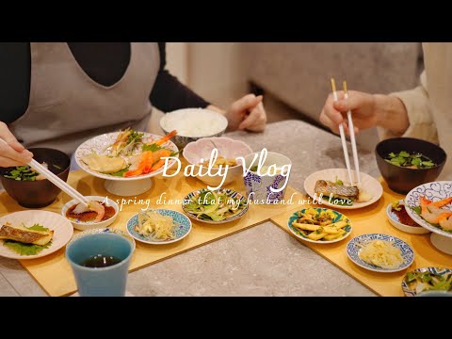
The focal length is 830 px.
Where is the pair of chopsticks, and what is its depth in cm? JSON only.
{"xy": [351, 137], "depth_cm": 161.2}
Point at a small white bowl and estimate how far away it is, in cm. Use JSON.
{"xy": [223, 152], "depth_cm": 163.1}
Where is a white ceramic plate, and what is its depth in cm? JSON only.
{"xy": [107, 141], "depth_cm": 159.4}
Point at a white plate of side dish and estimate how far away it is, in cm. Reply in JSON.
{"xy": [343, 189], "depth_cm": 150.3}
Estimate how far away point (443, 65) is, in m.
1.667
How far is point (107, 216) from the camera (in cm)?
143.3
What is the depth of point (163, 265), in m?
1.343
